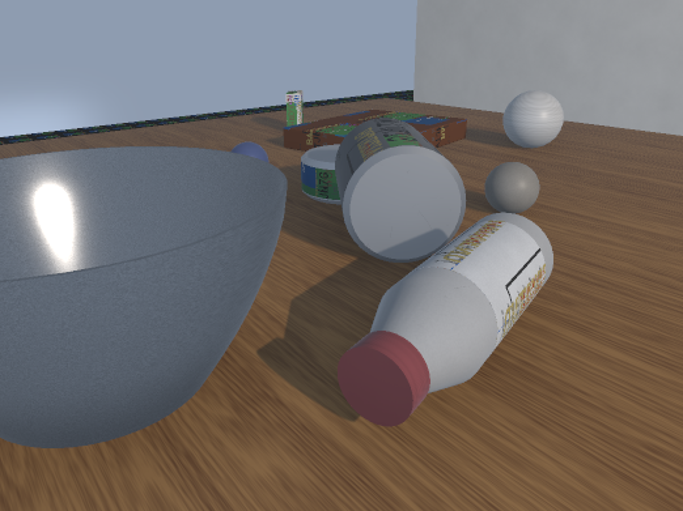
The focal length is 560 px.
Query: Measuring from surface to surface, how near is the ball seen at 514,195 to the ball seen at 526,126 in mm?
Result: 203
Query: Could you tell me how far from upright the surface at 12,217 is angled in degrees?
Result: 21
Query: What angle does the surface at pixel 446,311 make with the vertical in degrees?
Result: 52
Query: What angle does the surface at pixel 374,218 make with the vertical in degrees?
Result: 0
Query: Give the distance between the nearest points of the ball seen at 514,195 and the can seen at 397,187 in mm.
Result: 42
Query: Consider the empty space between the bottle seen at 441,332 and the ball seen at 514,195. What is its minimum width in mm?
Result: 120
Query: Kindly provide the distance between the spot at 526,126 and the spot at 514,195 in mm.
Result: 243
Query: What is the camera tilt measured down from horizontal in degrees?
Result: 23
